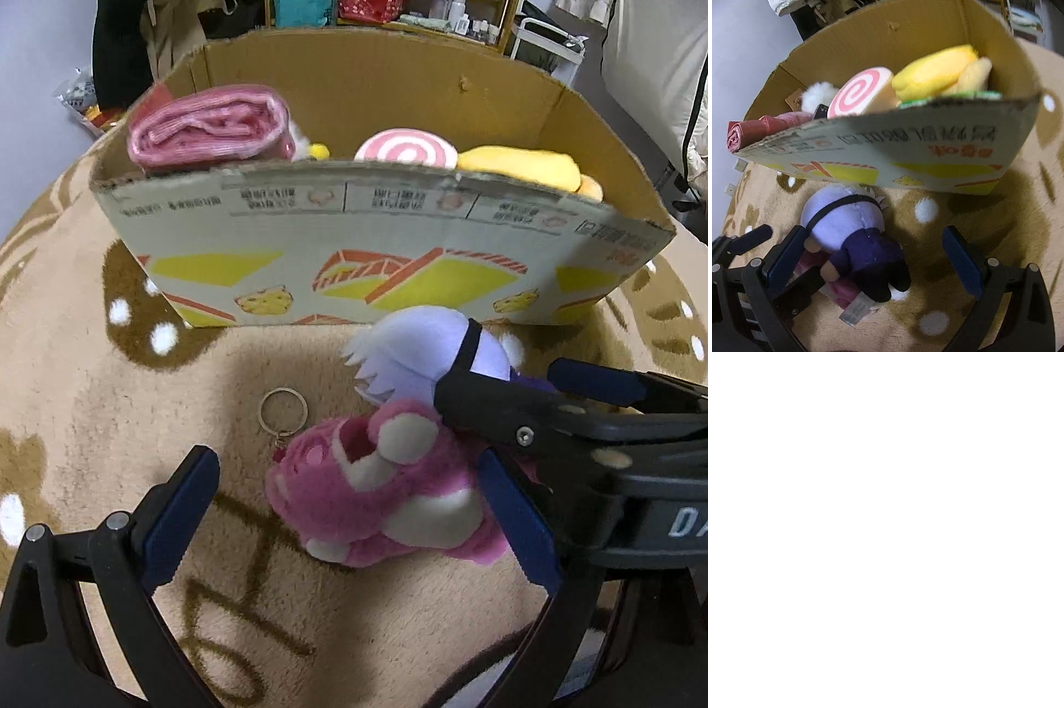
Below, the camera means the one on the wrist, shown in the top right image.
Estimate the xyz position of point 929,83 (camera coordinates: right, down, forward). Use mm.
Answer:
(27, -57, 90)

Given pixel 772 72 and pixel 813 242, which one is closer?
pixel 813 242

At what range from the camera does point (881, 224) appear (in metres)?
0.121

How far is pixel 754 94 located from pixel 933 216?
124.5 cm

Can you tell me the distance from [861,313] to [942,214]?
0.313 ft

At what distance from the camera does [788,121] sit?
0.144 metres

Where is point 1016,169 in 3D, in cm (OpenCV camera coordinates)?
(11.2, -0.6, 11.3)

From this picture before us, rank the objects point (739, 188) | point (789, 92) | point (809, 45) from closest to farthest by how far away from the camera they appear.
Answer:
point (809, 45)
point (789, 92)
point (739, 188)

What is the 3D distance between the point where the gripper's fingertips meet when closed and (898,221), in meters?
0.023

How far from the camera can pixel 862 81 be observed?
5.54 inches

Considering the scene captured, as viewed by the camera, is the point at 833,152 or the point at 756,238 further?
the point at 756,238

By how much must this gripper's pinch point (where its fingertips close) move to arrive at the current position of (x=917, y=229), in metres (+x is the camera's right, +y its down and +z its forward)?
(0.034, 0.005, 0.006)

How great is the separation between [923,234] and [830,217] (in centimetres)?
7.6

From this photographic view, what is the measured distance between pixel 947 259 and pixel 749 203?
1.224ft

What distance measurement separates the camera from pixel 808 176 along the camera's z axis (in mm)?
178

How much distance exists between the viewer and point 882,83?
132 millimetres

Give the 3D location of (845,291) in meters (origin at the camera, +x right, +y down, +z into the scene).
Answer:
(-0.028, 0.080, 0.093)

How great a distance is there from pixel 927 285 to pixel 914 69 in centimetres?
16.4

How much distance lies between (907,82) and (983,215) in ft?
0.373

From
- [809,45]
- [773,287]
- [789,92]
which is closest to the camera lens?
[773,287]

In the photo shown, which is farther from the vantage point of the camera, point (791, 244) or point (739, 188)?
point (739, 188)

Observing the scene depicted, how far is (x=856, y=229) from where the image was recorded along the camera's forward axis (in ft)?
0.336

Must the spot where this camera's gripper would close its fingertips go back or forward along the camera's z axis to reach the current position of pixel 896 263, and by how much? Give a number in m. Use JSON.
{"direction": "back", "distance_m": 0.034}

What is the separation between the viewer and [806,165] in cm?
12.0

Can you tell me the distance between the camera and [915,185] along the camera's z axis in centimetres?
12.5

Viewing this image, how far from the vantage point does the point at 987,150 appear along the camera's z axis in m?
0.052

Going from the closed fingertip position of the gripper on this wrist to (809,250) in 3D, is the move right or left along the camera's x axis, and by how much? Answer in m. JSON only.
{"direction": "left", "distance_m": 0.045}
